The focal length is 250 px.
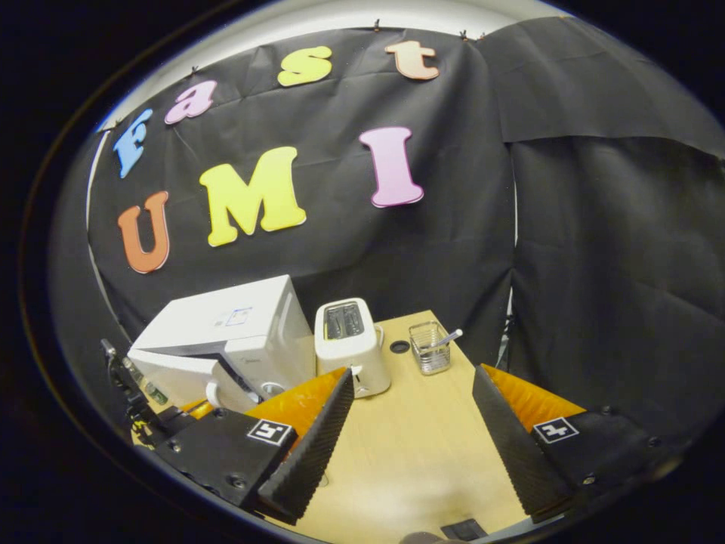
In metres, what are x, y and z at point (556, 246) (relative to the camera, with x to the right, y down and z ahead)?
(0.604, -0.098, 0.578)

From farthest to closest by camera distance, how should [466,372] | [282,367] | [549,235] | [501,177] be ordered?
[501,177] > [549,235] > [466,372] > [282,367]

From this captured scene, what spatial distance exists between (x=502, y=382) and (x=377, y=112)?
0.869 m

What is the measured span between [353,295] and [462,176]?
61.1 cm

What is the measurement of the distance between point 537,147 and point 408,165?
44.3 cm

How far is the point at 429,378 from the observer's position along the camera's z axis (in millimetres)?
475

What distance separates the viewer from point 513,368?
95.2 centimetres

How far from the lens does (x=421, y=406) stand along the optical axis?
40.4 centimetres

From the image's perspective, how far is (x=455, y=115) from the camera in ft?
2.121

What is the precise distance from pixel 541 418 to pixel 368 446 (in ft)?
1.330

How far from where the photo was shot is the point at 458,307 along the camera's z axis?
884 mm

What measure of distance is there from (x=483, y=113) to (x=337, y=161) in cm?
59.8

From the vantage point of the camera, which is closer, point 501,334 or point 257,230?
point 257,230

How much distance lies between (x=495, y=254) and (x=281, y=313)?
0.786 meters

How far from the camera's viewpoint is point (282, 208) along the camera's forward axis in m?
0.722

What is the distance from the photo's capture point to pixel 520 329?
0.857m

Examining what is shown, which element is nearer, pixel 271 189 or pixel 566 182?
pixel 566 182

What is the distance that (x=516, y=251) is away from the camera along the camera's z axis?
809 millimetres

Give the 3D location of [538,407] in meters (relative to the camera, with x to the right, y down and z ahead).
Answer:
(0.074, 0.069, 0.068)

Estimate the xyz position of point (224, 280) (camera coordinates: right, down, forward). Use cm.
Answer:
(-48.7, 3.0, 74.5)

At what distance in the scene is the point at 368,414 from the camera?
1.346 feet

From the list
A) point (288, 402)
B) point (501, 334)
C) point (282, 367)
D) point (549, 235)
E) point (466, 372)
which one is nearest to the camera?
point (288, 402)

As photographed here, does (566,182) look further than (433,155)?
No
